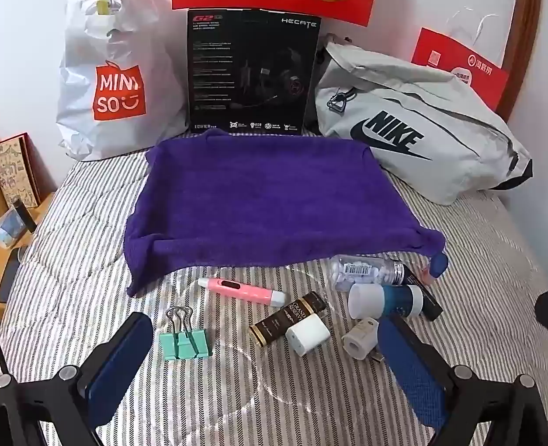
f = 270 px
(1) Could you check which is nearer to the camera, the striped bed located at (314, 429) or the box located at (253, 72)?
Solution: the striped bed
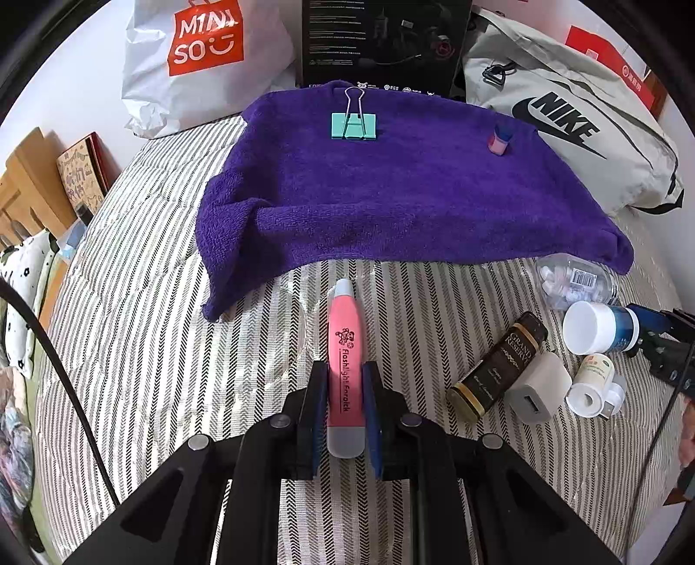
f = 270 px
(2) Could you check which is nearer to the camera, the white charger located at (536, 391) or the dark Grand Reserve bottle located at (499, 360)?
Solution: the white charger
